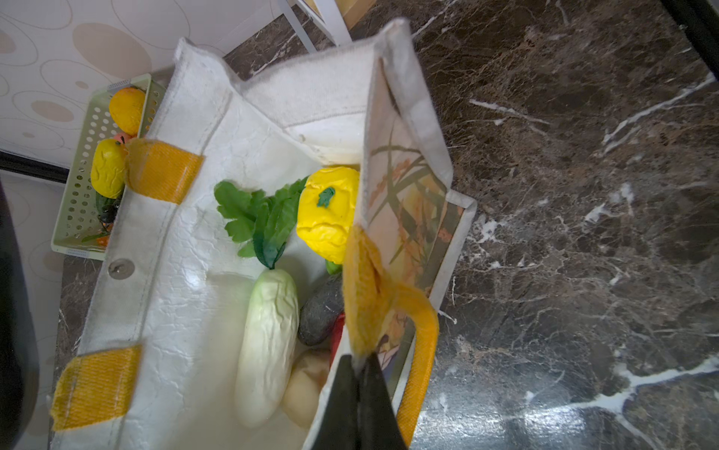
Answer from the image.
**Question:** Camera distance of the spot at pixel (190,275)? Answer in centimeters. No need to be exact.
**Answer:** 21

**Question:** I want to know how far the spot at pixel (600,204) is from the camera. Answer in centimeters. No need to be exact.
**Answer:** 23

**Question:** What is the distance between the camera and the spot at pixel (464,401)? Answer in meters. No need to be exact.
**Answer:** 0.25

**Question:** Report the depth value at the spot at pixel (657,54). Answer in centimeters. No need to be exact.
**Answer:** 23

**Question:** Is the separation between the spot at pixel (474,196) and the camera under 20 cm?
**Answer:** Nope

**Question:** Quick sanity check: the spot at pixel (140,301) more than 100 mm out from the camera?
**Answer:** Yep

